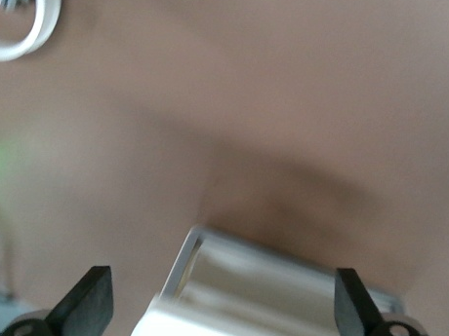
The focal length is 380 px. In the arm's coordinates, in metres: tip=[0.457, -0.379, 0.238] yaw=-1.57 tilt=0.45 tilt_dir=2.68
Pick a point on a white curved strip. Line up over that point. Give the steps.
White curved strip: pixel (8, 51)
Where the gripper would land: (286, 95)
Gap right in the picture ≈ -0.291 m
Gap up in the picture ≈ 0.040 m
Picture right, in the arm's axes = (cos(yaw), sin(yaw)) = (cos(-1.57), sin(-1.57)) = (0.001, -1.000)
Picture up, in the arm's axes = (-sin(yaw), cos(yaw)) = (1.000, 0.001)
Move = gap right × picture right + gap up × picture up = -0.291 × (0.001, -1.000) + 0.040 × (1.000, 0.001) = (0.040, 0.291) m
New position = tip + move = (0.457, -0.379) + (0.040, 0.291) = (0.497, -0.088) m
Distance to move = √(0.040² + 0.291²) = 0.294 m
Already lined up (within 0.02 m)? 0.294 ≥ 0.02, so no
